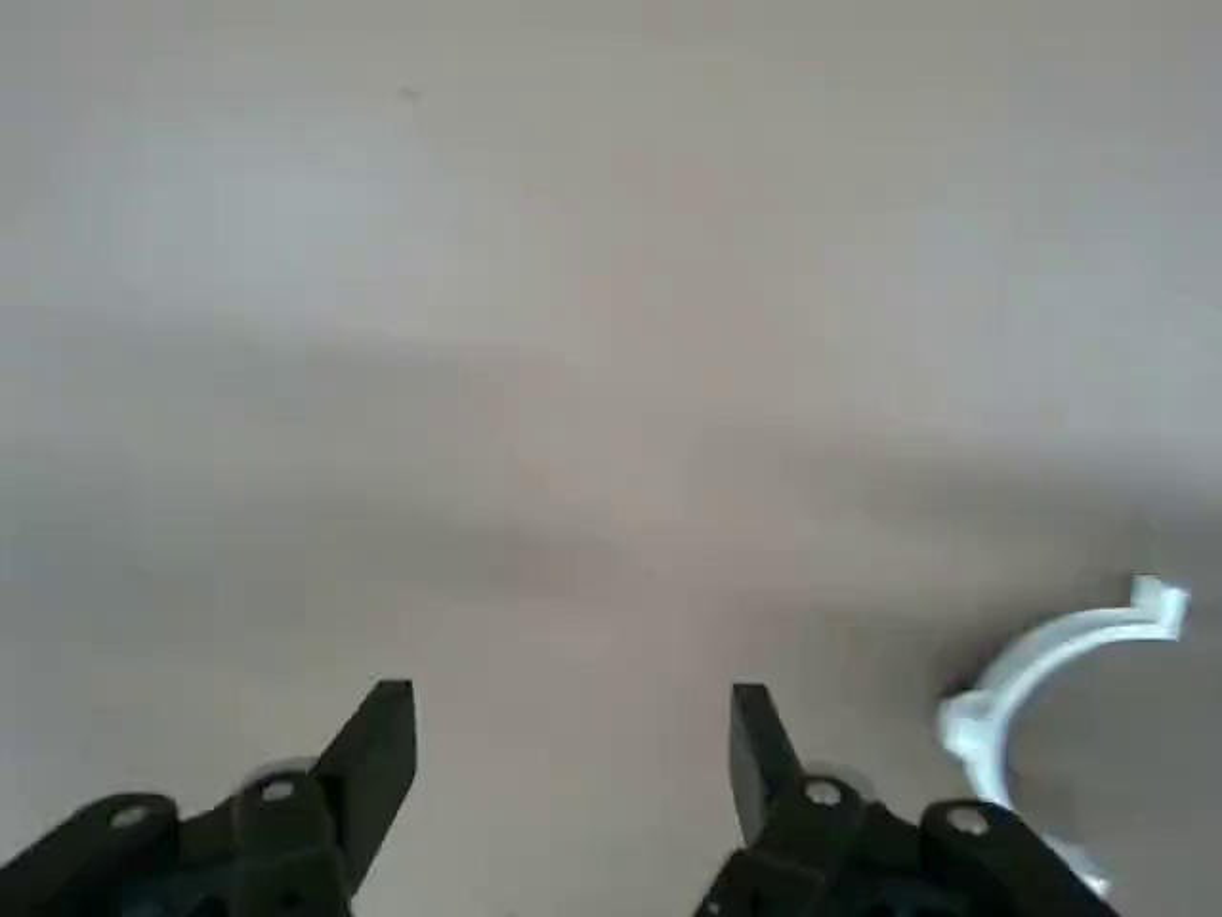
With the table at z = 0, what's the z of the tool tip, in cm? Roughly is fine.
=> The tips are 18 cm up.
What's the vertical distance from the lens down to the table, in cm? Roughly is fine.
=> It's 32 cm up.
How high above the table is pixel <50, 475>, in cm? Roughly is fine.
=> It's 0 cm up.
